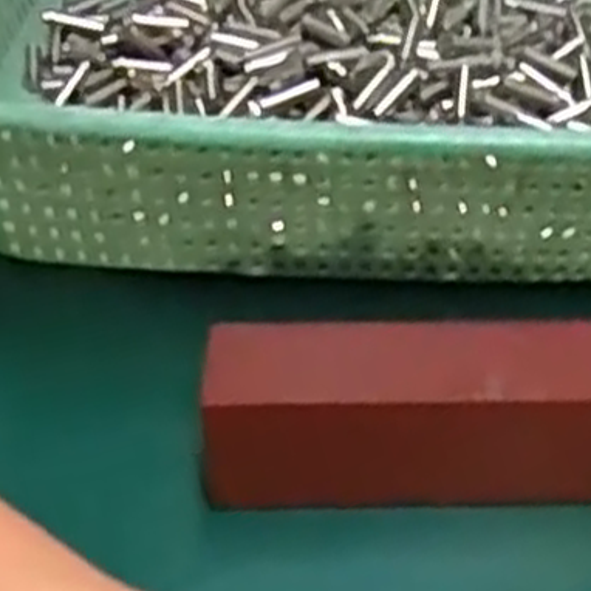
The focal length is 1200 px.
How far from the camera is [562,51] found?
0.376 m

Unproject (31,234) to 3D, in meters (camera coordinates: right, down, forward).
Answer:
(-0.071, -0.017, 0.339)

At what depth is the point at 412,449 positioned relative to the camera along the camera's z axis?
0.280m

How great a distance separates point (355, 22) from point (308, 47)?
24 millimetres

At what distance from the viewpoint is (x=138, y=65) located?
40.5 centimetres

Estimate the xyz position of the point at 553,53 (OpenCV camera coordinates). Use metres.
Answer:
(0.083, -0.078, 0.375)

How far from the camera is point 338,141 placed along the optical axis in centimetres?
28.5

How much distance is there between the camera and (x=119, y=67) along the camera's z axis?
1.334 feet

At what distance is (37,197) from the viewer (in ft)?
1.060

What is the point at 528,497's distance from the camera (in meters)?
0.290

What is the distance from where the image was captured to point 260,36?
0.395 metres

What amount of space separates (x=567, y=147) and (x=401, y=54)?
0.097 meters

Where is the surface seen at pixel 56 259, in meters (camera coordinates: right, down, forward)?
(-0.066, -0.011, 0.347)

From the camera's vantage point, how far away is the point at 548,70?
0.369 meters

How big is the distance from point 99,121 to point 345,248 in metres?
0.080
